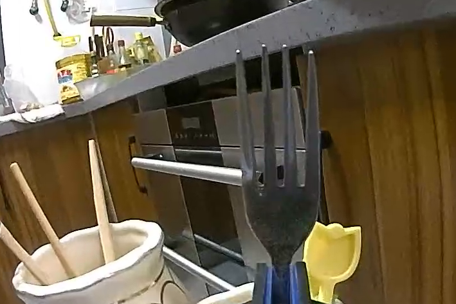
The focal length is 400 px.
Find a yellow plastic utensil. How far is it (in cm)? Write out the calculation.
Pixel: (330, 250)
Edges: (303, 258), (356, 267)
Size in the image = sqrt((356 - 303)**2 + (267 - 258)**2) = 54 px
Real size ~ 2.3 cm
Distance = focal length * real size / size in the image = 400 * 2.3 / 54 = 17.0 cm
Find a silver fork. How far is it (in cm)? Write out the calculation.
Pixel: (280, 207)
Edges: (246, 212), (318, 208)
Size in the image = sqrt((318 - 246)**2 + (212 - 208)**2) = 72 px
Real size ~ 2.3 cm
Distance = focal length * real size / size in the image = 400 * 2.3 / 72 = 12.8 cm
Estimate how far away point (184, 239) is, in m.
0.865
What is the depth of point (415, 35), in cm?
31.5
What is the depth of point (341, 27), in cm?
34.2
